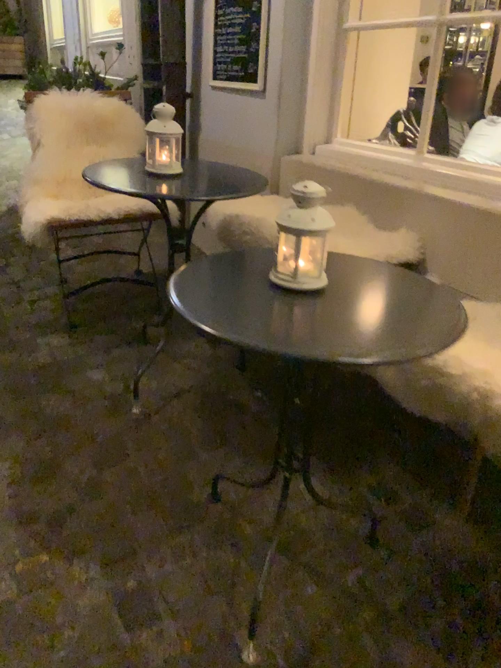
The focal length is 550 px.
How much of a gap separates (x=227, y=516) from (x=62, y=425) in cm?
68

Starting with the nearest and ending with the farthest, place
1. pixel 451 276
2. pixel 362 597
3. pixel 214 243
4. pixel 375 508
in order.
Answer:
pixel 362 597 < pixel 375 508 < pixel 451 276 < pixel 214 243

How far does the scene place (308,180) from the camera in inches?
89.2

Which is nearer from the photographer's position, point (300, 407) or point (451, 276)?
point (300, 407)

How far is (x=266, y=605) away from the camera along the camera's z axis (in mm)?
1327

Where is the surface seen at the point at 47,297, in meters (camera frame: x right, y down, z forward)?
(-0.95, -0.14, 2.61)

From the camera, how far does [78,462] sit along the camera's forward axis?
1.70m

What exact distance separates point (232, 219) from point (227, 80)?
98cm

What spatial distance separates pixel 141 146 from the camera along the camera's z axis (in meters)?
2.54

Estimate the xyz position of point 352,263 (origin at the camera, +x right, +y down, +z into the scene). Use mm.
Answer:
(246, -151, 1329)

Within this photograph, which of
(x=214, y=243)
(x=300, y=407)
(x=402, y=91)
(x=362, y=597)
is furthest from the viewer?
(x=402, y=91)

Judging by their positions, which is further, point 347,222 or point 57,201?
point 57,201

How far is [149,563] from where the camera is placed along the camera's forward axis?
4.61 ft

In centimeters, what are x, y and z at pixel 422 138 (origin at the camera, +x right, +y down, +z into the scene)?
(64, -70, 205)

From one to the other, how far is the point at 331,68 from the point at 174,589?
207 cm

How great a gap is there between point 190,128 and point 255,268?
77.3 inches

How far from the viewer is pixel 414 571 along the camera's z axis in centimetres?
142

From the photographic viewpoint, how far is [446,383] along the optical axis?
127cm

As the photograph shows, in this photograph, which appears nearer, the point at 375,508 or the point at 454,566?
the point at 454,566

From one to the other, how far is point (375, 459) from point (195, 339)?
3.19 ft

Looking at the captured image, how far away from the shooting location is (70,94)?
7.95 feet

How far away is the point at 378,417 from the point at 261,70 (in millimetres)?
1575

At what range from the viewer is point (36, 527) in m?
1.48
